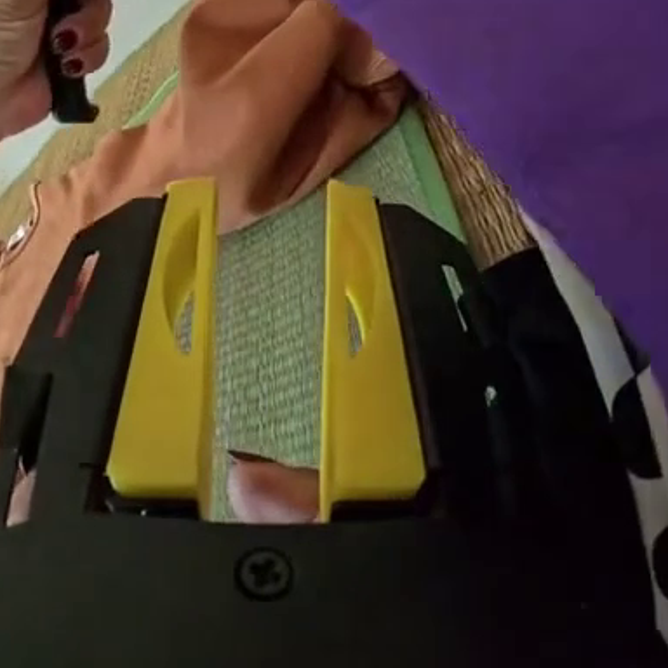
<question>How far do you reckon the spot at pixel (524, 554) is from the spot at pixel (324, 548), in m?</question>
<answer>0.025 m</answer>
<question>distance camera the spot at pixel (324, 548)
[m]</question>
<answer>0.056 m</answer>
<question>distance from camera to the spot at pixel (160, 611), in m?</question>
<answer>0.049 m</answer>
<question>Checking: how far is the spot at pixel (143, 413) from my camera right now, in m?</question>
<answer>0.071 m</answer>
